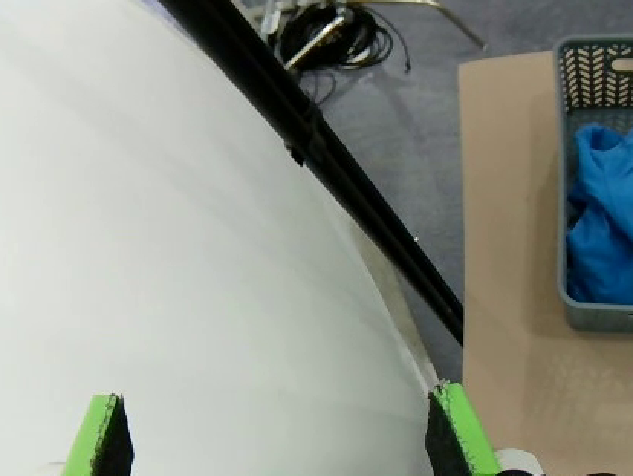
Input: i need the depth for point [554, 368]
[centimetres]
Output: 54.7 cm.
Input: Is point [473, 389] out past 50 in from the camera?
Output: No.
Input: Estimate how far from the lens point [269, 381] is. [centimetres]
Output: 69.1 cm.
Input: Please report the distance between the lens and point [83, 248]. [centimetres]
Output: 48.3 cm.
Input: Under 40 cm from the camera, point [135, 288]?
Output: No.
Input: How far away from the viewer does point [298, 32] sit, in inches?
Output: 85.4 in.
